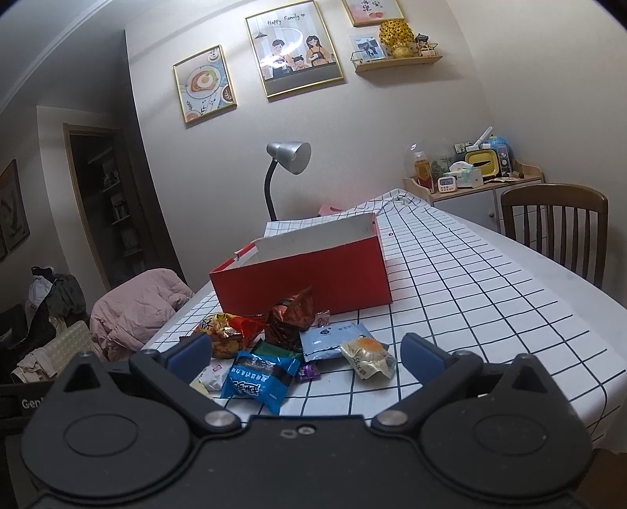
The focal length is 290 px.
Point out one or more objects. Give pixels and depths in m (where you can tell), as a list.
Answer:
- wooden chair (555, 227): 0.776 m
- light blue sachet (333, 341)
- clear-wrapped bun (368, 356)

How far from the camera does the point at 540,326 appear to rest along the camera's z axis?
0.794 ft

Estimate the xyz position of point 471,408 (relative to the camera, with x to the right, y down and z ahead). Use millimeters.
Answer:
(38, 33, 54)

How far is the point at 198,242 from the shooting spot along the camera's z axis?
57.87 inches

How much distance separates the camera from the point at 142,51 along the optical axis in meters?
1.145

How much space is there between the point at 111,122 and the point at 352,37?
250.8 cm

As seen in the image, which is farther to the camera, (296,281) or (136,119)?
(136,119)

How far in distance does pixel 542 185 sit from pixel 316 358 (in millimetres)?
996

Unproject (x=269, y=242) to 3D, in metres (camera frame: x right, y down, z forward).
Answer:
(-0.084, -0.053, 0.642)

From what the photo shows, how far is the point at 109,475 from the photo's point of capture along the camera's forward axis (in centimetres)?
3.2

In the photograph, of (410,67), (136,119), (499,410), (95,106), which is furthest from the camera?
(136,119)

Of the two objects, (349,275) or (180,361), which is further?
(349,275)

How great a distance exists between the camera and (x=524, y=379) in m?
0.068

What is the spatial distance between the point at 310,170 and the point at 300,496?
138.5cm

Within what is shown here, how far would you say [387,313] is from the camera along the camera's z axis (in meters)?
0.399

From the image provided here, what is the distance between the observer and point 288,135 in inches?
50.67

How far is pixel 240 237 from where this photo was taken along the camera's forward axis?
144.2 centimetres

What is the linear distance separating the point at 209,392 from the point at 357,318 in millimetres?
225
